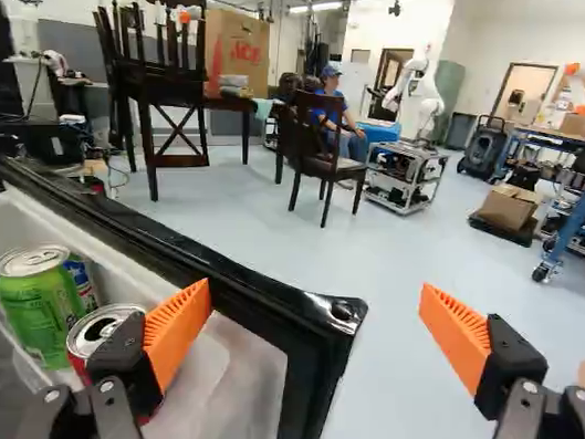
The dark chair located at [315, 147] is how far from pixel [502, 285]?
The distance is about 5.1ft.
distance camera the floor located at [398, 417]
Maybe 2.6ft.
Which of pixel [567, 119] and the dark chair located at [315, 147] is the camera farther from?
Looks like pixel [567, 119].
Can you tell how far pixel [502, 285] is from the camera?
5.0ft, roughly.
